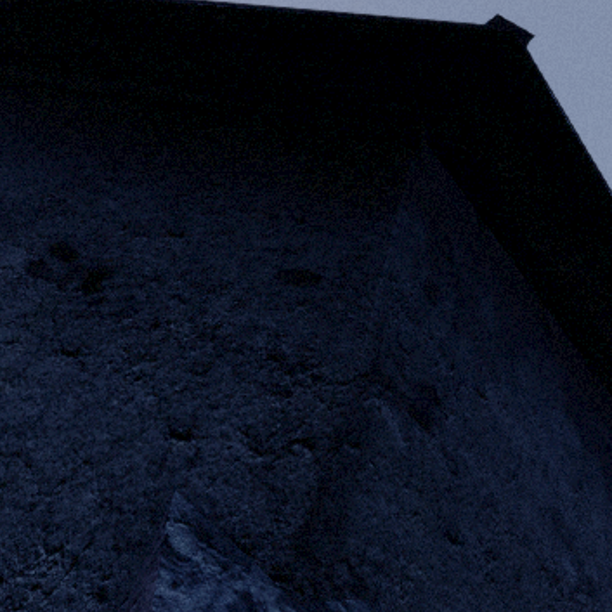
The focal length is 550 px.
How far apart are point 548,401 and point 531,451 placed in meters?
0.47

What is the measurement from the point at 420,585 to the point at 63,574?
1184 millimetres

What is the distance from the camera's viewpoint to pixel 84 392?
6.59ft

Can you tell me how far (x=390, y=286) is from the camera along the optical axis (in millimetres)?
2411

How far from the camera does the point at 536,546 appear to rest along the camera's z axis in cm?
283

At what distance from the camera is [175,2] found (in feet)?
8.34

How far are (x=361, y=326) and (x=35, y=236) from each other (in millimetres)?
1569

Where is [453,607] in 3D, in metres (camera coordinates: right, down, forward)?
(0.51, 1.06, 2.21)

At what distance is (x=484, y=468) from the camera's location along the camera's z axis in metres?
2.64

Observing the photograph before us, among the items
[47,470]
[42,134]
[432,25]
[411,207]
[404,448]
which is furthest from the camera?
[42,134]

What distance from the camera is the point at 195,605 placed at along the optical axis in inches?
55.9

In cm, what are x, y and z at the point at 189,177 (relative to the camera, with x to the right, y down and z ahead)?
(-61, -67, 276)

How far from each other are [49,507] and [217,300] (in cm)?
94

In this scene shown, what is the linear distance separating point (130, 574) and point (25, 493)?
448mm

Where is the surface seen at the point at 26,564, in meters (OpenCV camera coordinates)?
(-0.83, 0.76, 1.67)

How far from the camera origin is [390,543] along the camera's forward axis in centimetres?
202

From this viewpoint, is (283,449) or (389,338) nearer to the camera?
(283,449)

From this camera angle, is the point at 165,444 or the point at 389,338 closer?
the point at 165,444

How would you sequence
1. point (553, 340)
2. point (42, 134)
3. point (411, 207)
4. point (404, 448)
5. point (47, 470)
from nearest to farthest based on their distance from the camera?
point (47, 470), point (404, 448), point (411, 207), point (42, 134), point (553, 340)

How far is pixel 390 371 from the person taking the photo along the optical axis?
2.26m

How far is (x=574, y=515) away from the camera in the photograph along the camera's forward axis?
3.26m

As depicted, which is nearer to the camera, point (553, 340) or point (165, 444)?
point (165, 444)

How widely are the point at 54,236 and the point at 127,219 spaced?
35 centimetres
